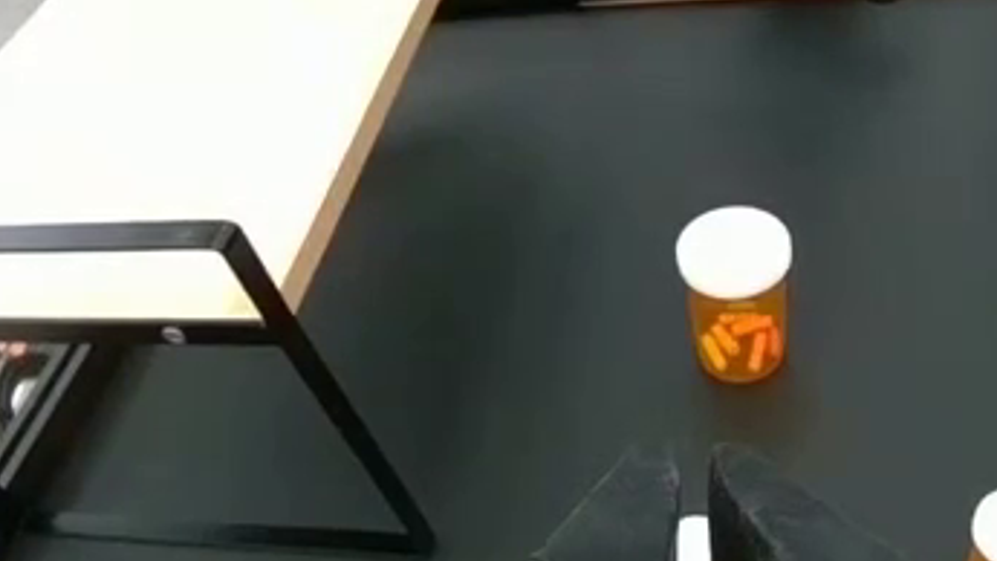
For a two-finger grasp, how wide is the white cap seen at (x=738, y=241)?
Answer:
4.4 centimeters
In this picture, how far from the camera is the white cap seen at (x=738, y=241)?
Answer:
37.7 centimeters
